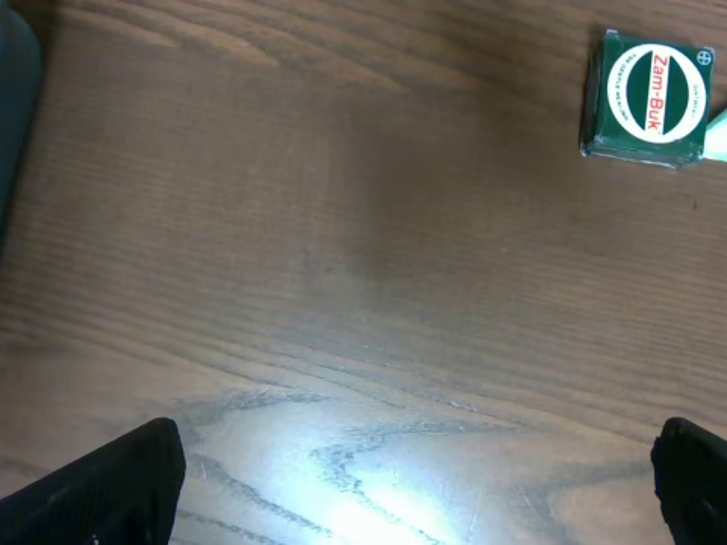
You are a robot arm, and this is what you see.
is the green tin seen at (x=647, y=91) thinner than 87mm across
yes
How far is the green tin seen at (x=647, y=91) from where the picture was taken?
26.5cm
